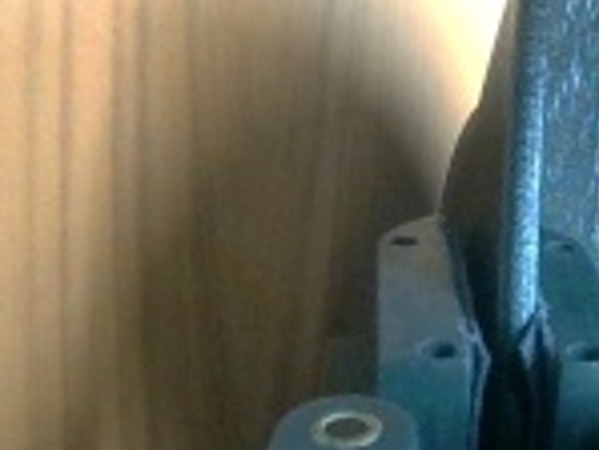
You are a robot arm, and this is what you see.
The camera depth at the spot at [82, 335] is 14.3 centimetres.
Of the pair the spot at [379, 2] and the spot at [174, 347], the one farther out is the spot at [379, 2].
Measured from the camera, the spot at [223, 2] sits behind the spot at [90, 202] by 2.8 centimetres.
The spot at [215, 251] lies at roughly 17.0 centimetres from the camera.
The spot at [371, 231] appears at a camera distance of 22.0 centimetres.
In the real scene, the spot at [90, 202] and the spot at [82, 335] are separated by 2.1 centimetres, point to point.
The spot at [215, 251] and the spot at [174, 347] are 2.1 centimetres apart.
